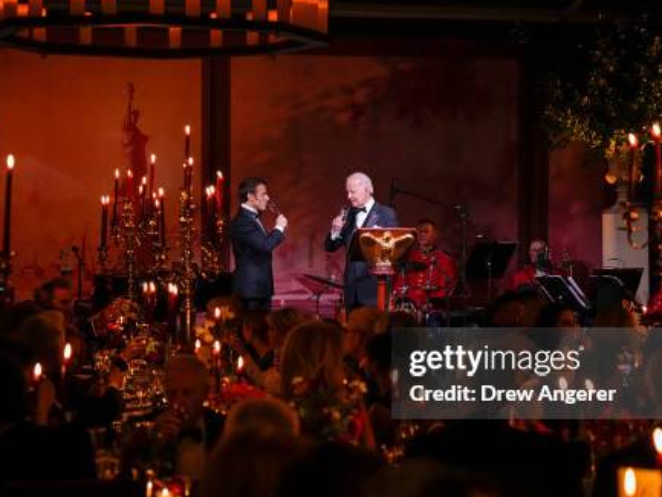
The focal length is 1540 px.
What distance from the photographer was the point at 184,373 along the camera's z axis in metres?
5.73

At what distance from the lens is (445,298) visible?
1404cm

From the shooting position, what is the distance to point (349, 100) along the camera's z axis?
56.6ft

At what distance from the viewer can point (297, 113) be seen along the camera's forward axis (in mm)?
17159

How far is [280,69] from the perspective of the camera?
1710 cm

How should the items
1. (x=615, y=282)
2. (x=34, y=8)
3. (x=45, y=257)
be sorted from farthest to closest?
(x=45, y=257) → (x=615, y=282) → (x=34, y=8)

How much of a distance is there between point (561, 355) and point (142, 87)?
36.1 ft

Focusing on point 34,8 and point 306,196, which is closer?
point 34,8

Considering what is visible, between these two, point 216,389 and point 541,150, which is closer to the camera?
point 216,389

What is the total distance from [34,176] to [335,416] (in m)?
12.3

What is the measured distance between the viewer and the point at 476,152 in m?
17.5

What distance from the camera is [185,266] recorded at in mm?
8878

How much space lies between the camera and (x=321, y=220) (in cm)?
1715

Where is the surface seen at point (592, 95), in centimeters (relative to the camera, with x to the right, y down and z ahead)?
(264, -154, 1556)

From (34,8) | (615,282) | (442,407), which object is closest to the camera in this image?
(442,407)

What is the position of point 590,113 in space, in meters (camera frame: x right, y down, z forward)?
(2.62, -1.36, 15.58)

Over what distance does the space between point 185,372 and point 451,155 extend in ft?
39.1

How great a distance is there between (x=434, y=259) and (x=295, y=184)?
2965 millimetres

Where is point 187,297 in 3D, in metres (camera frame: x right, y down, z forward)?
(-0.83, 0.28, 8.84)

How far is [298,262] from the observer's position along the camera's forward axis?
1711 centimetres

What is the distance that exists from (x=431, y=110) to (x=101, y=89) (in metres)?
3.69

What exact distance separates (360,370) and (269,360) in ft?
4.38

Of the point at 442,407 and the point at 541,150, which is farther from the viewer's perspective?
the point at 541,150
